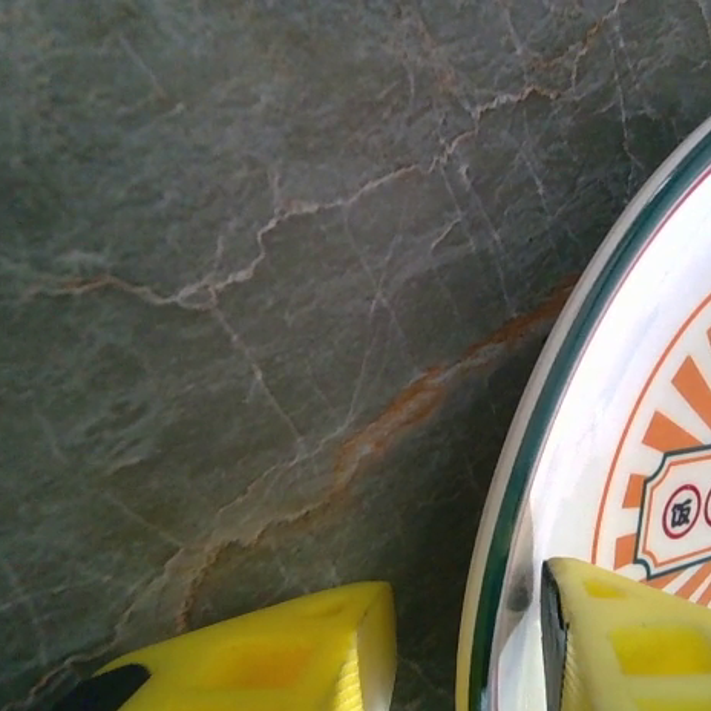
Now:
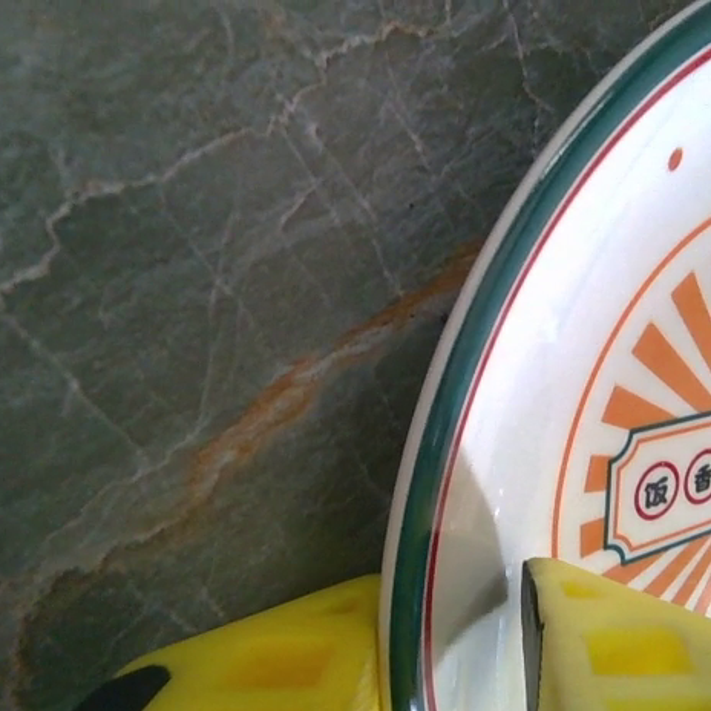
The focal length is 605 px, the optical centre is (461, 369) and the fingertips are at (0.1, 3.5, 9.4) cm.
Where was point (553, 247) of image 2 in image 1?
[631, 283]
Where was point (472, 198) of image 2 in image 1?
[576, 237]
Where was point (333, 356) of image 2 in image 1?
[457, 366]
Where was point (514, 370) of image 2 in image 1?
[586, 389]
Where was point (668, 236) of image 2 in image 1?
[710, 280]
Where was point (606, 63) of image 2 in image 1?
[685, 130]
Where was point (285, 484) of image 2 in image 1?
[407, 478]
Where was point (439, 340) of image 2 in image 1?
[538, 358]
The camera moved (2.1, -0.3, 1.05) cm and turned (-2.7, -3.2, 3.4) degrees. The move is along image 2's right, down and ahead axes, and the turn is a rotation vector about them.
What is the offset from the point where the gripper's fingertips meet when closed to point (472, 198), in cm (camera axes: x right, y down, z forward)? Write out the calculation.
Match in image 1: (576, 237)
Lens distortion: small
With the camera's turn undone = (576, 237) rotated by (2.7, 3.2, -3.4) degrees = (604, 197)
Shift in x = 604 − 472 = 132 px
Pixels from centre = 604 − 461 = 143 px
Depth = (focal length × move right − pixels from centre × move ahead) ÷ shift = (605 × 2.1 − 143 × 1.05) ÷ 132 = (1270.5 − 150.15) ÷ 132 = 1120.35 ÷ 132 = 8.5 cm
Right of the camera = (x − centre x) × depth ÷ focal length = (472 − 461) × 8.5 ÷ 605 = 0.2 cm
Down from the camera = (y − centre y) × depth ÷ focal length = (198 − 369) × 8.5 ÷ 605 = -2.4 cm
Offset = (right, down, depth) − fingertips = (0.2, -2.4, 8.5) − (0.1, 3.5, 9.4) = (0.1, -5.9, -0.9) cm
Would the fingertips close on that exact spot? no
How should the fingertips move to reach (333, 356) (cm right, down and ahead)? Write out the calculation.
Match in image 1: (457, 366)
Lens distortion: small
With the camera's turn undone = (457, 366) rotated by (2.7, 3.2, -3.4) degrees = (490, 337)
Shift in x = 490 − 333 = 157 px
Pixels from centre = 490 − 461 = 29 px
Depth = (focal length × move right − pixels from centre × move ahead) ÷ shift = (605 × 2.1 − 29 × 1.05) ÷ 157 = (1270.5 − 30.45) ÷ 157 = 1240.05 ÷ 157 = 7.9 cm
Right of the camera = (x − centre x) × depth ÷ focal length = (333 − 461) × 7.9 ÷ 605 = -1.7 cm
Down from the camera = (y − centre y) × depth ÷ focal length = (356 − 369) × 7.9 ÷ 605 = -0.2 cm
Offset = (right, down, depth) − fingertips = (-1.7, -0.2, 7.9) − (0.1, 3.5, 9.4) = (-1.8, -3.7, -1.5) cm
Would the fingertips close on that exact spot? no
